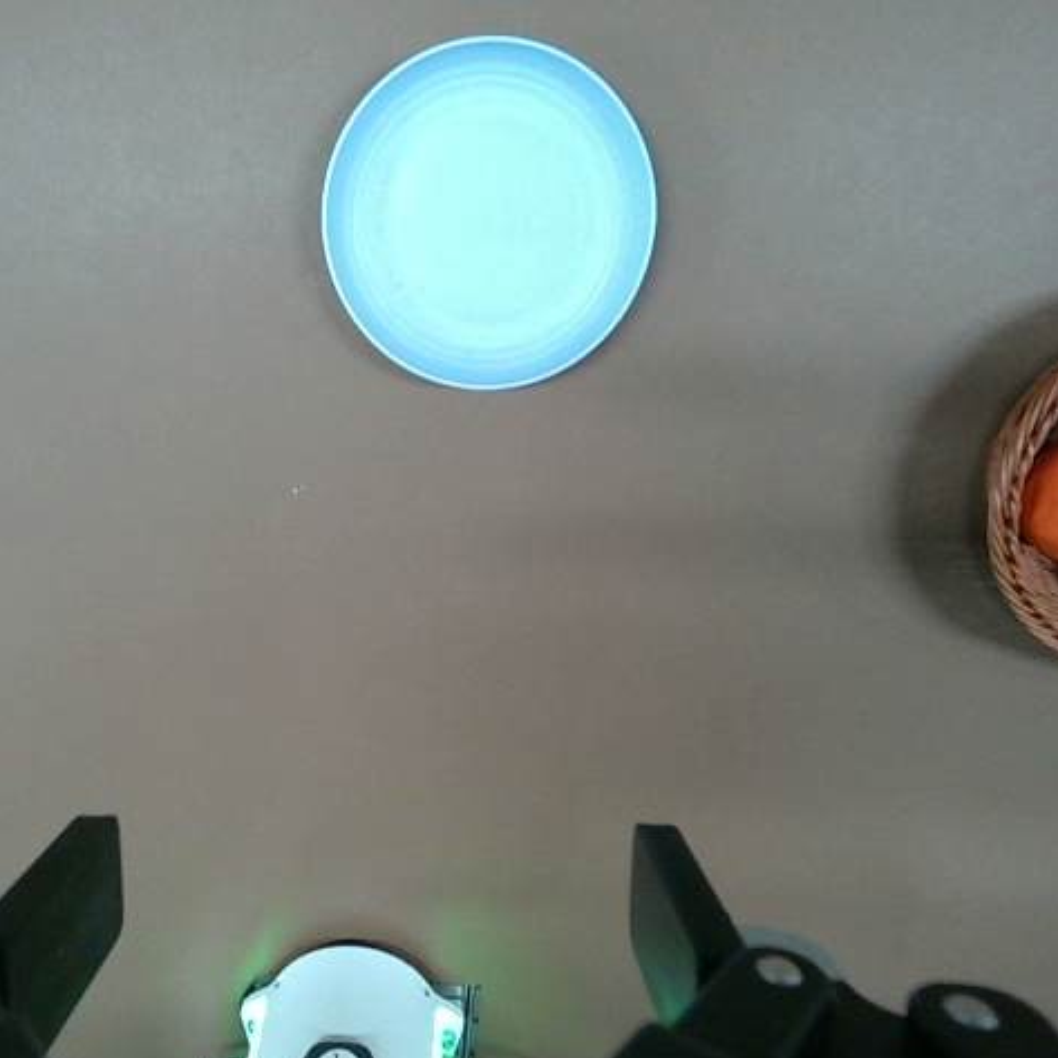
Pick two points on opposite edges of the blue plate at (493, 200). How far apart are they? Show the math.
Real size ≈ 19.8 cm
Edges: (323, 212), (656, 212)
Size in the image = 656 - 323 = 333 px
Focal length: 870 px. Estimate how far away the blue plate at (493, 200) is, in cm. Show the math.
Distance from the camera = focal length · real size / size in the image = 870 · 19.8 / 333 = 51.7 cm
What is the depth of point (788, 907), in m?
0.695
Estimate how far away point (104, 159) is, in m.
0.531
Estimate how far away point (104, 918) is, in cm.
14.3
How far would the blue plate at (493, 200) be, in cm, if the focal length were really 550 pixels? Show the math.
Distance from the camera = focal length · real size / size in the image = 550 · 19.8 / 333 = 32.7 cm
